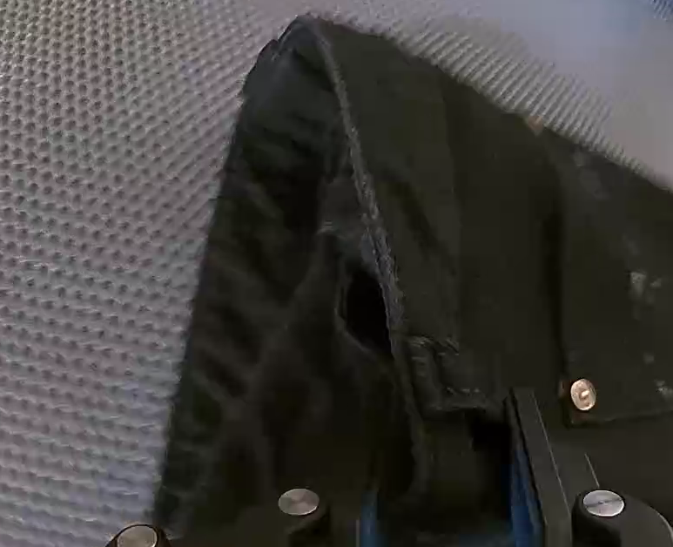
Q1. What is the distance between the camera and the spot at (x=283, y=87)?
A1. 19.2 cm

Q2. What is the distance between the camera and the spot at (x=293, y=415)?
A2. 15.6 cm

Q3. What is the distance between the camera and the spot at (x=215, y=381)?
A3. 16.1 cm

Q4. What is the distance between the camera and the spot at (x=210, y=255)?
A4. 17.9 cm

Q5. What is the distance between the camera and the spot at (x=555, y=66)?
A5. 29.1 cm

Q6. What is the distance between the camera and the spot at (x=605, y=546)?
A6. 6.3 cm

